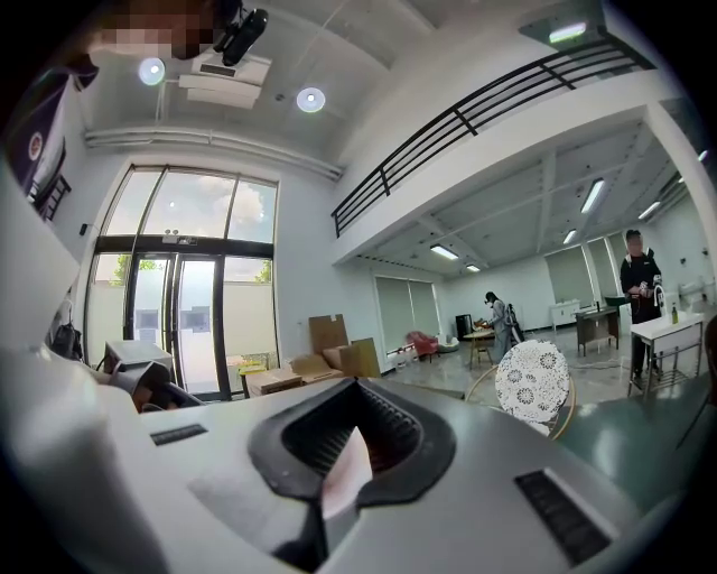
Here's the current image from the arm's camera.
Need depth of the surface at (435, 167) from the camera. 1.61 m.
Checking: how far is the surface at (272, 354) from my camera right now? 2.60 m.
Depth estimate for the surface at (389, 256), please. 4.01 m.
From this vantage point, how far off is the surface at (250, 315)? 2.52 m.
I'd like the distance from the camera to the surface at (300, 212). 3.19 m.
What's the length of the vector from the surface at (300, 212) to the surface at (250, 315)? 2.23 m.
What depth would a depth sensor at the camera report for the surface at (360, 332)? 3.53 m.
